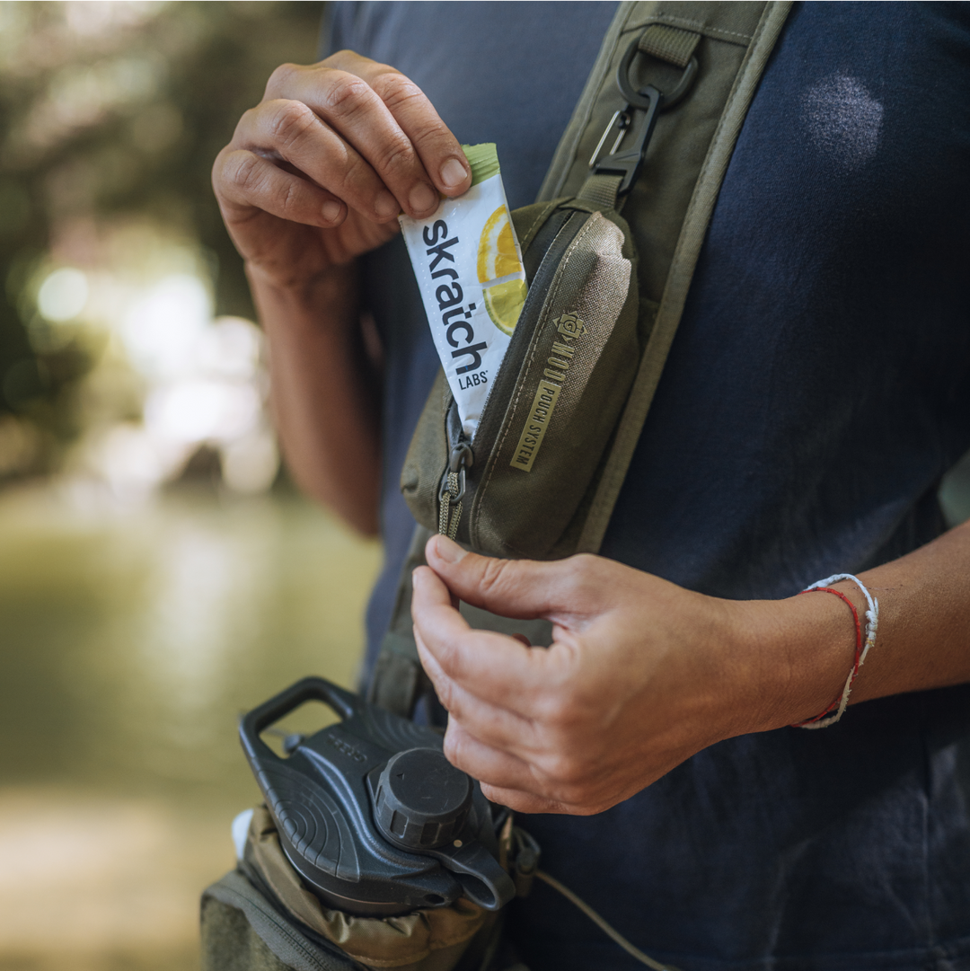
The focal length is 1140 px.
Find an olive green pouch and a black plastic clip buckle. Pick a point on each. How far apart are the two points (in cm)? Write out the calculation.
Olive green pouch: at (538, 393), depth ≈ 43.8 cm
Black plastic clip buckle: at (636, 121), depth ≈ 47.0 cm
Offset across the image ≈ 12.2 cm
Depth offset = 47.0 - 43.8 = 3.2 cm
Distance = √(offset across the image² + depth offset²) = √(12.2² + 3.2²) = 12.6 cm
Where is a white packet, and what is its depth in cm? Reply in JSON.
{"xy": [471, 283], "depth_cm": 45.1}
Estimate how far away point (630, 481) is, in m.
0.478
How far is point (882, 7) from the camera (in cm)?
45.1
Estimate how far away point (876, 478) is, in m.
0.494
